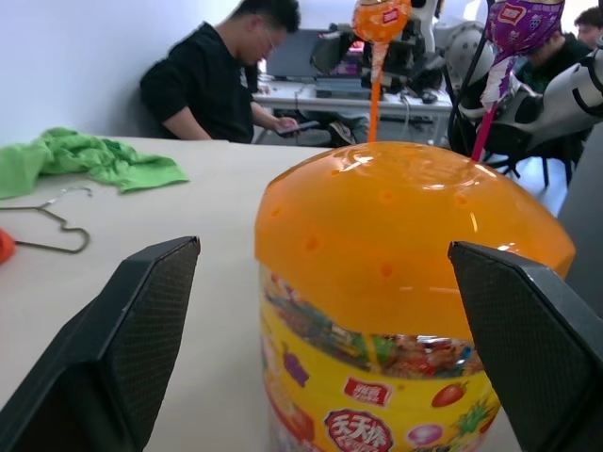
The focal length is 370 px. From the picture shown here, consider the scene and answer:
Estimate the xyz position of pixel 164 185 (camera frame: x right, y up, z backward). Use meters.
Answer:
(-0.244, 0.074, -0.660)

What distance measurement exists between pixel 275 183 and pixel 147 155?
0.612m

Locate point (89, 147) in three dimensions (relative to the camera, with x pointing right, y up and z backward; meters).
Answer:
(-0.391, 0.147, -0.682)

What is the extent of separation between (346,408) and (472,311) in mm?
84

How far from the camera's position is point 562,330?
6.2 cm

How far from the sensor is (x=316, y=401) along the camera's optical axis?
0.159 meters

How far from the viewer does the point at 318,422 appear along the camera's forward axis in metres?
0.164

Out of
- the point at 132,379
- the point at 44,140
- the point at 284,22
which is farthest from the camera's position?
the point at 284,22

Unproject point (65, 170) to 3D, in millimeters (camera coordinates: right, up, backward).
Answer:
(-425, 101, -664)

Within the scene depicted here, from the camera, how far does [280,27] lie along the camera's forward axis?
3.666 feet

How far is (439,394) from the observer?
0.140 metres

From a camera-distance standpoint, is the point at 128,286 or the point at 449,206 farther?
the point at 449,206

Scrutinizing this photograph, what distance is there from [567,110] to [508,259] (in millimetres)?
460

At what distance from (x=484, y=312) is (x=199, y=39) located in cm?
120.9

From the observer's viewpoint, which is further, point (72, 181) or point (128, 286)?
point (72, 181)

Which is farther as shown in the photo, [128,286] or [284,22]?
[284,22]

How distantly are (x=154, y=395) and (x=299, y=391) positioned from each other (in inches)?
4.20

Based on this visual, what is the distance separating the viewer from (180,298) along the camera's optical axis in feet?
0.281

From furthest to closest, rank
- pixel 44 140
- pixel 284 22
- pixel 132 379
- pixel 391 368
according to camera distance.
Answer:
pixel 284 22 > pixel 44 140 > pixel 391 368 > pixel 132 379

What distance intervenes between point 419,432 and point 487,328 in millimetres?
92

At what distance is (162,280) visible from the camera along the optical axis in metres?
0.076

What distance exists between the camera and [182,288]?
88mm

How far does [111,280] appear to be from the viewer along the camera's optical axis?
7.0 cm
